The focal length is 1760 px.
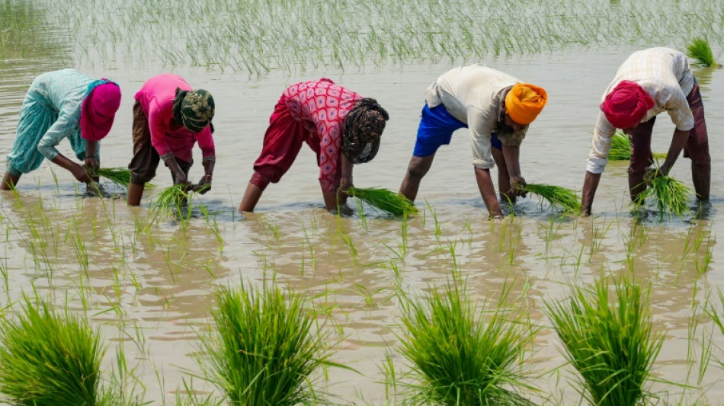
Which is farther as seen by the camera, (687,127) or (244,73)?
(244,73)

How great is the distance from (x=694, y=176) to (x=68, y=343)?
6.10 meters

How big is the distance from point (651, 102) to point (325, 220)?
2432 millimetres

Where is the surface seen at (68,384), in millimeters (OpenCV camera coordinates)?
(-912, 565, 5492)

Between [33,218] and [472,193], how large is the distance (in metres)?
2.98

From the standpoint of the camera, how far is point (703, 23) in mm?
25625

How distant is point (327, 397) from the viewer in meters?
5.95

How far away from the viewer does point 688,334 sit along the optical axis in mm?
6609

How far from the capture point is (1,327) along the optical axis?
6.04 meters

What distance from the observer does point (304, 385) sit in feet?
19.6

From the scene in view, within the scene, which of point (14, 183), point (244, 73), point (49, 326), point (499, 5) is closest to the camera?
point (49, 326)

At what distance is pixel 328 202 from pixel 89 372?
516 cm

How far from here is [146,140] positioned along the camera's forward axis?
1095cm

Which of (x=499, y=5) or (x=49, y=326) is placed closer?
(x=49, y=326)

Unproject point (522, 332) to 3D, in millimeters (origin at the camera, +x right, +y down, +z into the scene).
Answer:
(584, 472, 6422)

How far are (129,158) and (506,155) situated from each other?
4.70m

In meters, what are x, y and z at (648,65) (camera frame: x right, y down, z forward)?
(1.55, -0.74, 9.56)

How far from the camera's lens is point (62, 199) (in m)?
12.1

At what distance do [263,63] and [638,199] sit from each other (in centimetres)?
1306

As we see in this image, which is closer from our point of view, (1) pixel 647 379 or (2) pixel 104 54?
(1) pixel 647 379

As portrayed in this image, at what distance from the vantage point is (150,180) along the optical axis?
40.2 ft

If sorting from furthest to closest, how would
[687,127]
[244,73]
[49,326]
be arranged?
[244,73] > [687,127] > [49,326]

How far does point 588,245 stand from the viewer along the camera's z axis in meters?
9.36
